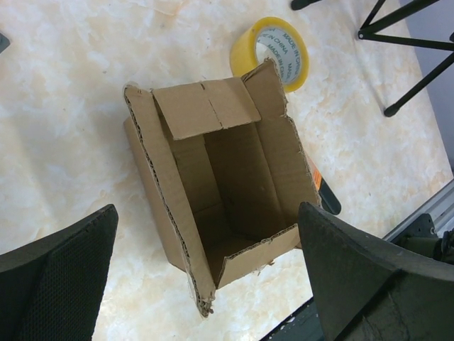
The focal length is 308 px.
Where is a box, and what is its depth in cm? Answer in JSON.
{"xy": [222, 206], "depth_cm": 40.4}
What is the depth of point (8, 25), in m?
0.31
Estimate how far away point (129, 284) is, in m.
0.35
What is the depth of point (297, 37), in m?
0.44
